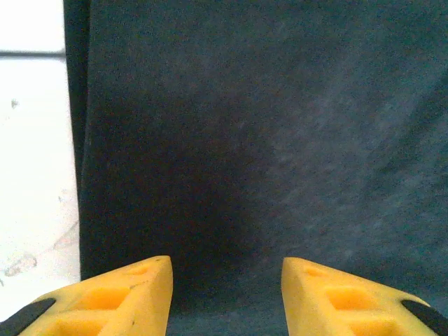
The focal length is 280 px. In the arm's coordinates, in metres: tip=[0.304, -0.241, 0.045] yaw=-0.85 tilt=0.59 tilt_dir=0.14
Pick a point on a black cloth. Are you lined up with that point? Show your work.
Black cloth: pixel (266, 140)
Spot straight below the gripper: (204, 250)
Error right in the picture ≈ 0.027 m
Error up in the picture ≈ 0.048 m
Picture right, in the arm's axes = (cos(yaw), sin(yaw)) = (cos(-0.85), sin(-0.85)) = (0.660, -0.751)
Picture up, in the arm's axes = (-sin(yaw), cos(yaw)) = (0.751, 0.660)
Move = error right · picture right + error up · picture up = 0.027 · (0.660, -0.751) + 0.048 · (0.751, 0.660) = (0.054, 0.011) m
Target = tip + move = (0.304, -0.241) + (0.054, 0.011) = (0.358, -0.230) m
Length of the move = √(0.054² + 0.011²) = 0.055 m
Lined up (within 0.02 m)? 0.055 ≥ 0.02, so no
